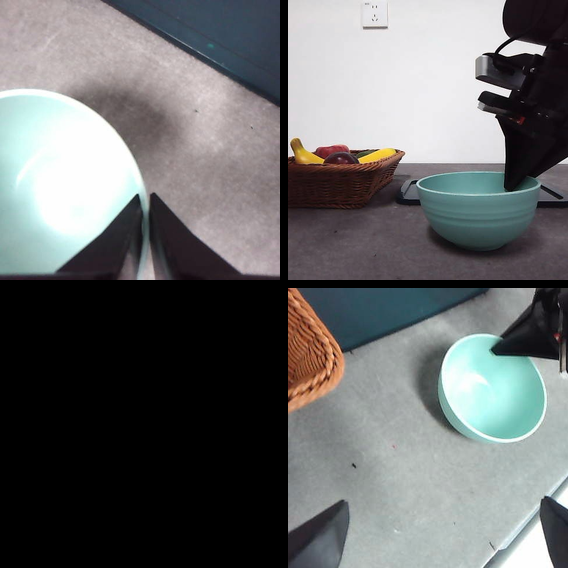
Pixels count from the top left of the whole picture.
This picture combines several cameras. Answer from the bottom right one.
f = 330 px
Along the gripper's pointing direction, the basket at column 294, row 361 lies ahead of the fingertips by 195mm.
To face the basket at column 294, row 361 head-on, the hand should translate 136mm to the left and 22mm up.
